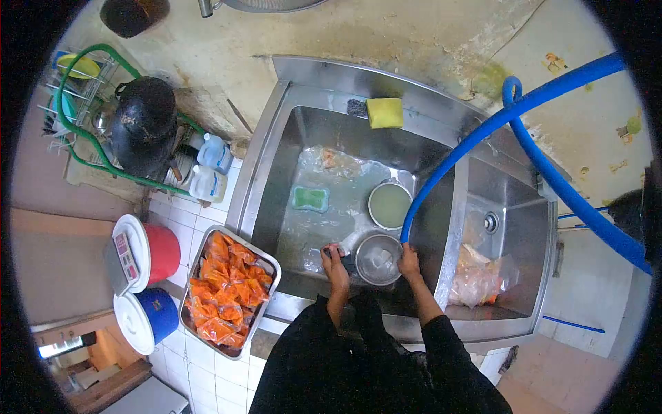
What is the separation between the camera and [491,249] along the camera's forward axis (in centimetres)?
83.1

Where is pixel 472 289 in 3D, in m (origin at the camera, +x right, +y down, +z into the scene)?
(0.576, 0.315, 0.709)

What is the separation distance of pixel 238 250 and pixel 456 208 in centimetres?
57.1

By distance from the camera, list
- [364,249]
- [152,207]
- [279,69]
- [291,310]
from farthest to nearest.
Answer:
1. [152,207]
2. [364,249]
3. [279,69]
4. [291,310]

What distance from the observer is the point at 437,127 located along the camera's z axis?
1.844ft

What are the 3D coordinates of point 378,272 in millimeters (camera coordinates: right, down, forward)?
(162, 218, 763)

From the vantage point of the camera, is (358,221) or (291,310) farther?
(358,221)

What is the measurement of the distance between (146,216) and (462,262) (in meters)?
2.186

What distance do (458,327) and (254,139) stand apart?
0.798 meters

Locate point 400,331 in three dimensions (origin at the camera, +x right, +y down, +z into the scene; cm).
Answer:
(17.5, 31.5, 48.8)

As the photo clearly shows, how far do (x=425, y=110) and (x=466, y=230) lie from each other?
0.579 m

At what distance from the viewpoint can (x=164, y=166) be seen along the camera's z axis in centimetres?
75.7

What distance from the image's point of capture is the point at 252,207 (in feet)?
1.658

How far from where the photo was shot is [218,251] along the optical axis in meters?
0.404

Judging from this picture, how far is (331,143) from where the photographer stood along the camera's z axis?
78.1cm

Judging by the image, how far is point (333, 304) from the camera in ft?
1.423

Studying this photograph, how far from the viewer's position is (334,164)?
82.0cm

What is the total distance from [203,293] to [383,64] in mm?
696

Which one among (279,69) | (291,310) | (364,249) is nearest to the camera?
(291,310)

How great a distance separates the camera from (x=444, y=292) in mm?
503

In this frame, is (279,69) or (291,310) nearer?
(291,310)

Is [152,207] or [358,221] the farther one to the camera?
[152,207]

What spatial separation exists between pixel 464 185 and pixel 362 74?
45.0 centimetres
